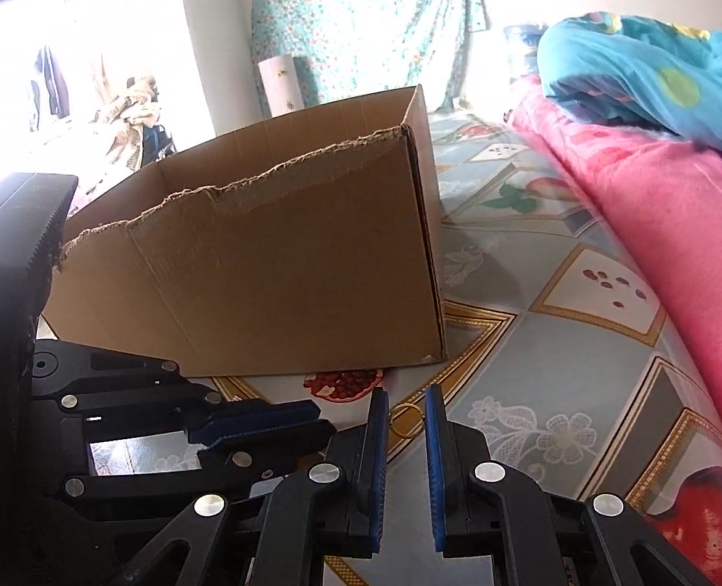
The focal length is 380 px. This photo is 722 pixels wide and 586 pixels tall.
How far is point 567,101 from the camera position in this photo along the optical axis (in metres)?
0.379

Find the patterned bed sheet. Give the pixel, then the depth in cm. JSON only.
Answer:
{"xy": [526, 346], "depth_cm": 16.1}

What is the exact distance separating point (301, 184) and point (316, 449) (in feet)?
0.349

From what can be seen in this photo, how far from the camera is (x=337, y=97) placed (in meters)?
2.028

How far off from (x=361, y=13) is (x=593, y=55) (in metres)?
1.918

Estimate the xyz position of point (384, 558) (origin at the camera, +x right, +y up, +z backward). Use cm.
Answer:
(0.5, -9.5, -11.3)

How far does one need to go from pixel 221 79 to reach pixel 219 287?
205.6 cm

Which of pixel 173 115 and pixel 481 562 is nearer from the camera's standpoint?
pixel 481 562

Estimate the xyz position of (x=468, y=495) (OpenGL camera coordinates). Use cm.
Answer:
(2.1, -4.2, -6.8)

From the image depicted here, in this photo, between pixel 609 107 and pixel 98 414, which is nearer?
pixel 98 414

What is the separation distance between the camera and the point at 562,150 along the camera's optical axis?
1.297 ft

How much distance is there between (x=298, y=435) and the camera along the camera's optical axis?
0.143 m

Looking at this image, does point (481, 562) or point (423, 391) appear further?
point (423, 391)

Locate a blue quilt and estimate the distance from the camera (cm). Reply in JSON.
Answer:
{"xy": [680, 81], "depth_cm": 24.8}

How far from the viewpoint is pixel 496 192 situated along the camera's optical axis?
0.309 metres

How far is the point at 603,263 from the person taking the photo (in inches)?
7.13

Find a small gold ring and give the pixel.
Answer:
(406, 419)

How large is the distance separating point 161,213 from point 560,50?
45.9 cm

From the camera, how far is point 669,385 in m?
0.107

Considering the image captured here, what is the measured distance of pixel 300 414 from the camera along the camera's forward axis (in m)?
0.155
